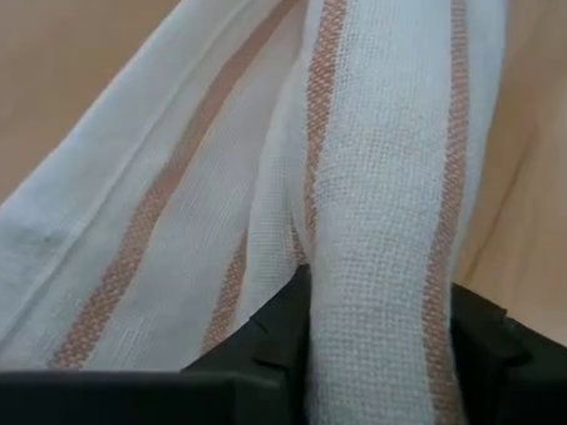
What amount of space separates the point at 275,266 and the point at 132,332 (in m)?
0.045

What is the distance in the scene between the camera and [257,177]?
14.1 cm

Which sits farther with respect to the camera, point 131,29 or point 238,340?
point 131,29

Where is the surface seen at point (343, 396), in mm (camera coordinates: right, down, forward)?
(11, 33, 71)

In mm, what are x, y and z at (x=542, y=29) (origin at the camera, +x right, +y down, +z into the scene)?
(163, -116, 241)

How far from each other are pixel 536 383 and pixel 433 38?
0.280ft

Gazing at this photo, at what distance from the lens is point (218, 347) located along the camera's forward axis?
6.5cm

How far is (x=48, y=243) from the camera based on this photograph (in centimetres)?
11.8

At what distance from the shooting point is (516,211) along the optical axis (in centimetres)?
19.0

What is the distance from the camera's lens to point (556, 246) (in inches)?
7.56

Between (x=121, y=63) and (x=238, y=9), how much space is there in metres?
0.050

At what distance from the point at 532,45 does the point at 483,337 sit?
0.241 meters

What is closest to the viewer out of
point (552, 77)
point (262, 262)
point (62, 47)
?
point (262, 262)

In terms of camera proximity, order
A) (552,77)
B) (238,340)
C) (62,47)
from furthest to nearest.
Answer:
(552,77) > (62,47) > (238,340)

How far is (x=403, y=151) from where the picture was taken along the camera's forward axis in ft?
0.290

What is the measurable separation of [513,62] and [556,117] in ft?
0.133

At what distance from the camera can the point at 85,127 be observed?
135 mm

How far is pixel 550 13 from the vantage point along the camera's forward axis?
25.1cm

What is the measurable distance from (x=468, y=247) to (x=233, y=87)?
121 mm

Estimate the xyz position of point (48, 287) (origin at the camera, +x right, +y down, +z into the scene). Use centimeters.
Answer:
(-6.4, 2.1, 11.6)

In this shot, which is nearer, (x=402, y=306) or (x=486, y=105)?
(x=402, y=306)

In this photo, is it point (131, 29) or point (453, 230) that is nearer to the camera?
point (453, 230)

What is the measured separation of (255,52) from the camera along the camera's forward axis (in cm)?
16.2
